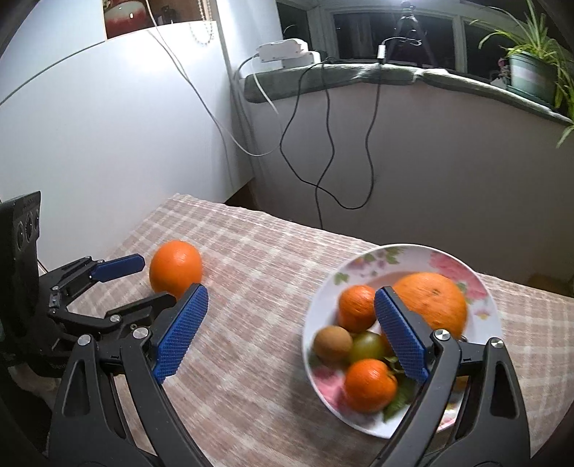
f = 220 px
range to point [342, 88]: 37.8 cm.
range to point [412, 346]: 6.8 cm.
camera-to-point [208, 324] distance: 21.4 cm.
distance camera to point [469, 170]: 34.3 cm.
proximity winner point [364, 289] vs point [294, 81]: Point [364, 289].
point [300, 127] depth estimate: 49.1 cm.
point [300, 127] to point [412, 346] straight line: 51.7 cm.
